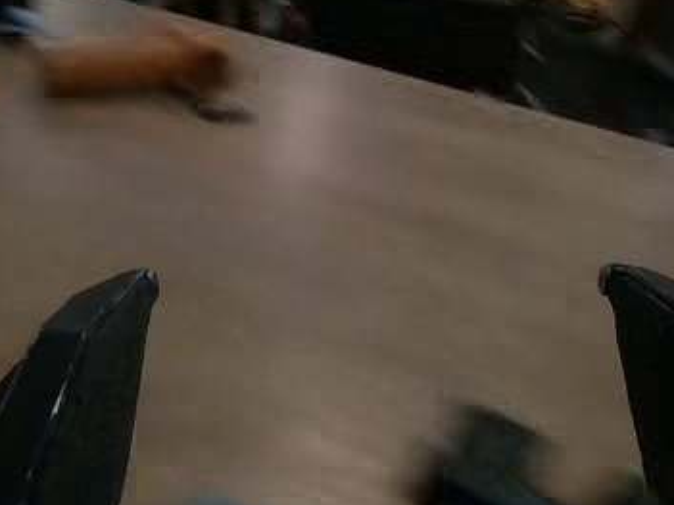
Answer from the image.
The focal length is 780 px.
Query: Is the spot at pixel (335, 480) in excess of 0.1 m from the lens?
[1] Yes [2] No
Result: 1
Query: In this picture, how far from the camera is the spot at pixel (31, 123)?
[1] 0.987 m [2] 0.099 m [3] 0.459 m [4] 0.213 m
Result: 3
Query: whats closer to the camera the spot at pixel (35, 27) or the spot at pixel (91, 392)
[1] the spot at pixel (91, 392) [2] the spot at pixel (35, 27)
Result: 1
